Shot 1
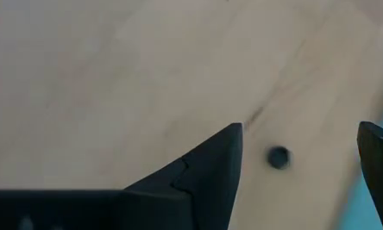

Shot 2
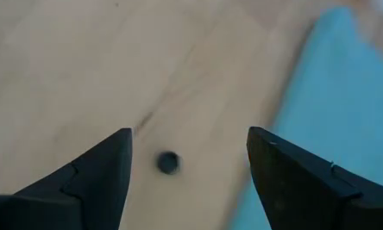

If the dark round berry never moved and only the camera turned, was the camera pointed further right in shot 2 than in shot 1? yes
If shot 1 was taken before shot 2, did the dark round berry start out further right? yes
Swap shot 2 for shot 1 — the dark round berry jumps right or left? right
